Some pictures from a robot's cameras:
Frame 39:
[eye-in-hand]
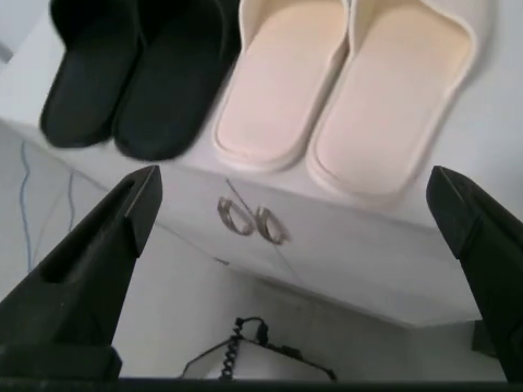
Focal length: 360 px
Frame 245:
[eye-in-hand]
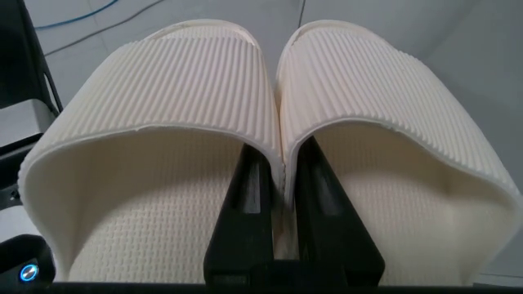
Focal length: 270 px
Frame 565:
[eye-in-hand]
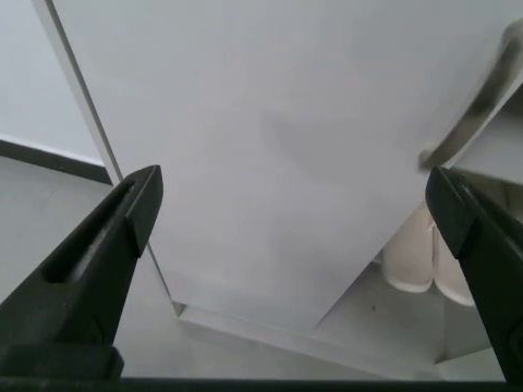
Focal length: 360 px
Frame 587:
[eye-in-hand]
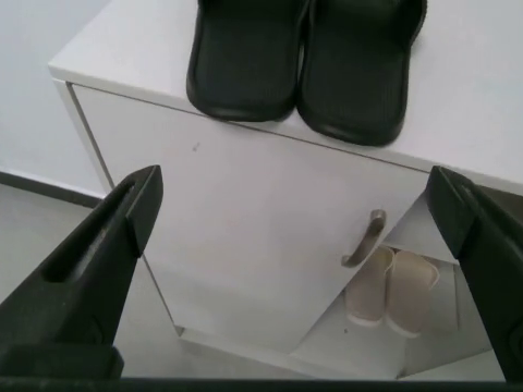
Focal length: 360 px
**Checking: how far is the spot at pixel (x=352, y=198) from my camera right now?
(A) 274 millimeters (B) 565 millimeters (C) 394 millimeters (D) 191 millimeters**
(A) 274 millimeters

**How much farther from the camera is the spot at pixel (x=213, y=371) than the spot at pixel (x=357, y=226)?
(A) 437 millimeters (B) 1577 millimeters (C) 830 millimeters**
(A) 437 millimeters

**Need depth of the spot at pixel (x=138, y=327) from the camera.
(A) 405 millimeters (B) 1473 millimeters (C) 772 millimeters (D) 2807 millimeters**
(C) 772 millimeters

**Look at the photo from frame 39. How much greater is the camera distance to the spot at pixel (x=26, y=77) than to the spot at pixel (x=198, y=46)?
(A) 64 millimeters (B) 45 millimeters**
(A) 64 millimeters

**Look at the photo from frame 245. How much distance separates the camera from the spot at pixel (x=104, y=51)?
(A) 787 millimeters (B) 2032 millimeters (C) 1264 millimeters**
(A) 787 millimeters

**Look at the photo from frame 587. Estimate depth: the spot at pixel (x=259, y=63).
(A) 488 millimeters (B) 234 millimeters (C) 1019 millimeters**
(B) 234 millimeters

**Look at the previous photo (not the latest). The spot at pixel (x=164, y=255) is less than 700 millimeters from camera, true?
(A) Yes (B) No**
(A) Yes

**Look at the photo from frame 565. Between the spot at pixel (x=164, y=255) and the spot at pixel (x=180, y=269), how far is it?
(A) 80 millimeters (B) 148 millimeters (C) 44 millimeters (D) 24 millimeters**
(C) 44 millimeters

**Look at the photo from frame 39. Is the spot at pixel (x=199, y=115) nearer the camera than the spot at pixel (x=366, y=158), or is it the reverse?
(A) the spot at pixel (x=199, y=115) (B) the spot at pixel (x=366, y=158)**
(B) the spot at pixel (x=366, y=158)

